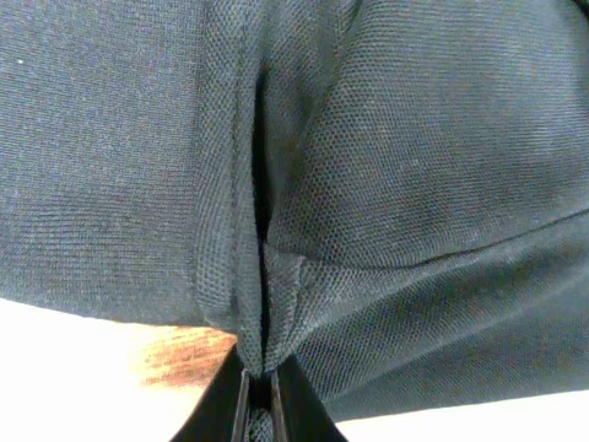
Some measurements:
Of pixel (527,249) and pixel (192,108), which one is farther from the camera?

pixel (527,249)

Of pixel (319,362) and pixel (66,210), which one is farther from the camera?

pixel (319,362)

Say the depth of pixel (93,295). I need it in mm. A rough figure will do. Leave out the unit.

89

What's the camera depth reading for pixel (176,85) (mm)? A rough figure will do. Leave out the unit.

91

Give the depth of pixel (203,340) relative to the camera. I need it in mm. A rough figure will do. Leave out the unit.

102

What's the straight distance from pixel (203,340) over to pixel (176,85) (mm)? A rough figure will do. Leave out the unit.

64

